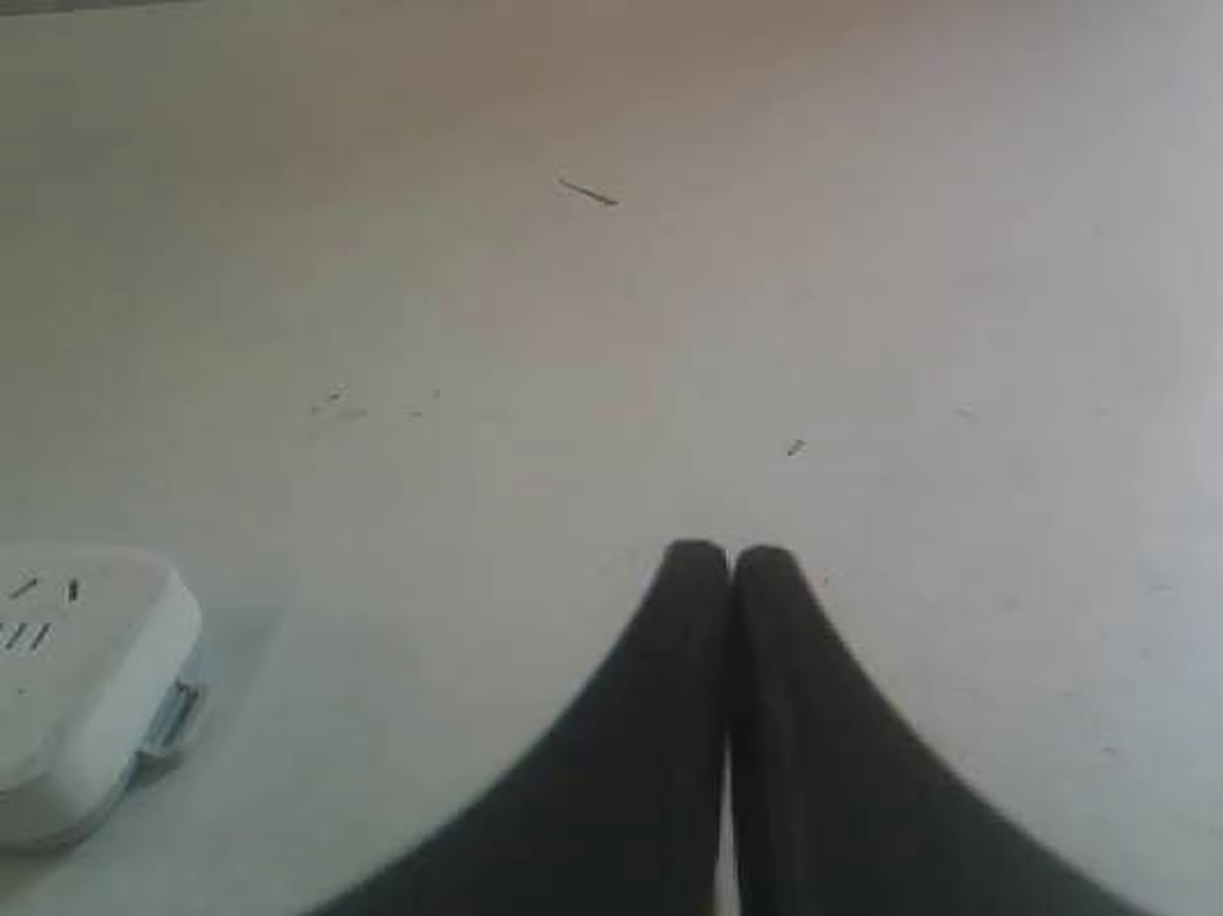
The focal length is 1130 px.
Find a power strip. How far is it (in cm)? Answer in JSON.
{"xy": [81, 683], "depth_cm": 24.8}
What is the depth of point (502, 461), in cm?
34.3
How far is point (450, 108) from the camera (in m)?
0.534
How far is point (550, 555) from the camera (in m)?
0.311
